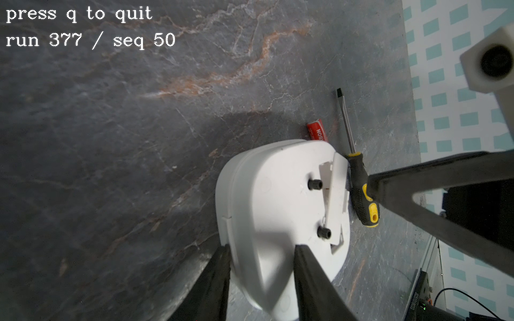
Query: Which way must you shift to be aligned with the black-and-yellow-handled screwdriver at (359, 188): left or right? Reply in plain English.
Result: Going by the photo, right.
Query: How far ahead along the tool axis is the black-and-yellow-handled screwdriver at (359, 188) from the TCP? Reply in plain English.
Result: 106 millimetres or so.
